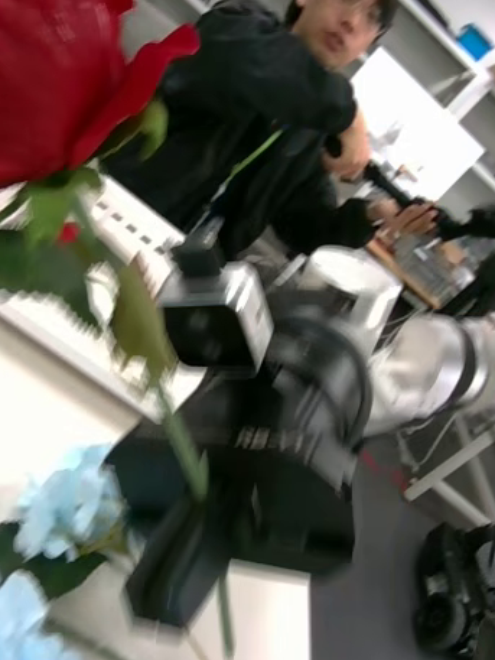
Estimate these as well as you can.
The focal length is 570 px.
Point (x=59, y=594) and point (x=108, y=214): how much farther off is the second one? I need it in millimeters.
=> 364 millimeters
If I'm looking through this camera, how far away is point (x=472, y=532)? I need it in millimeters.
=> 2371 millimeters
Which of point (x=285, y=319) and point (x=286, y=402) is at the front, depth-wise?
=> point (x=286, y=402)
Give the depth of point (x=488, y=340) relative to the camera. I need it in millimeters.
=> 423 millimeters
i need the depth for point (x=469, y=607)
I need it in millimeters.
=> 2036 millimeters
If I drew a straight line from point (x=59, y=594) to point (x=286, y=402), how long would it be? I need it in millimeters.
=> 277 millimeters
